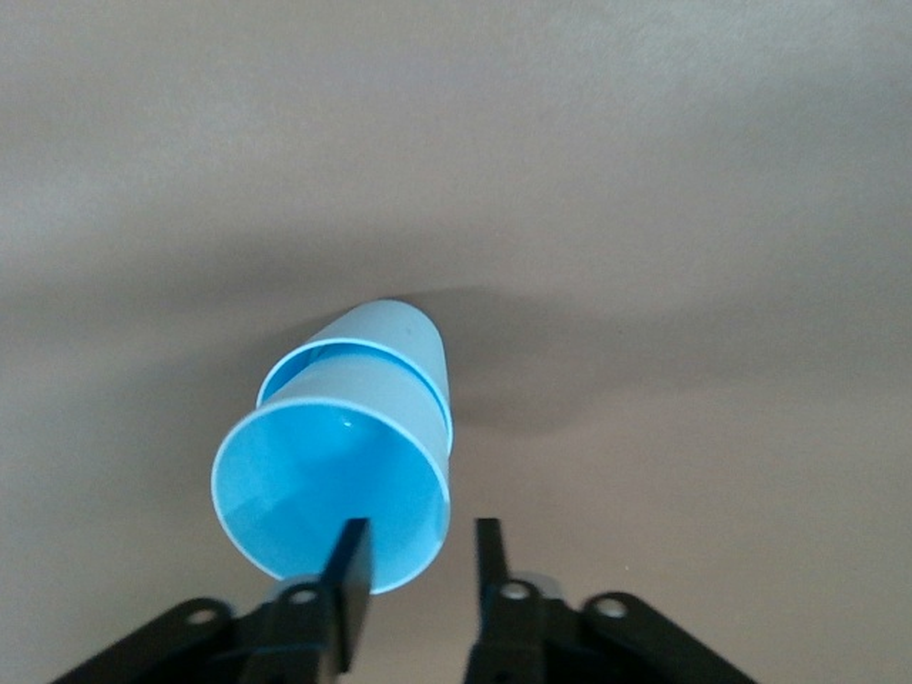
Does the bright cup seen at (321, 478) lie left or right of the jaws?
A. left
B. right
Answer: A
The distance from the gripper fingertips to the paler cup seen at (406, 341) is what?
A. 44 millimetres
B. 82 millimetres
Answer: B
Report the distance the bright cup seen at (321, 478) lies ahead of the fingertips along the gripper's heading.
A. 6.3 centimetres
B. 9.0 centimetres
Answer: A
